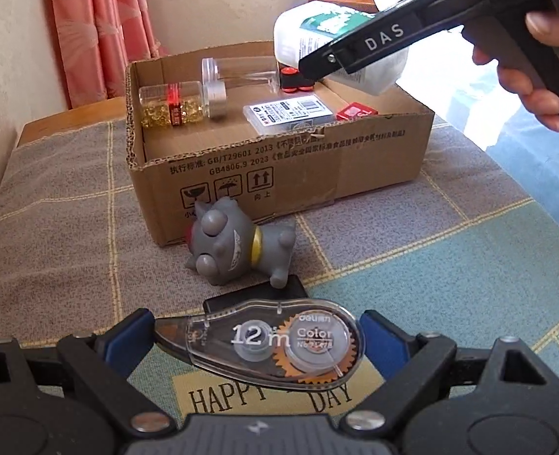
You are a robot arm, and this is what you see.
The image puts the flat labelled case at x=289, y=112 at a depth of 14.6 inches.
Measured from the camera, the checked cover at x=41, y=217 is 11.2 inches away.
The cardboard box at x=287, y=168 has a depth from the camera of 10.6 inches.
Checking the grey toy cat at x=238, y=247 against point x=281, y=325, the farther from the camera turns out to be the grey toy cat at x=238, y=247.
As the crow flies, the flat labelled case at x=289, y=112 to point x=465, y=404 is 13.7 inches.
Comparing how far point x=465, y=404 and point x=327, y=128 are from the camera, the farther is point x=327, y=128.
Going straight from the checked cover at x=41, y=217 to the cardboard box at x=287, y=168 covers 8.9 inches.
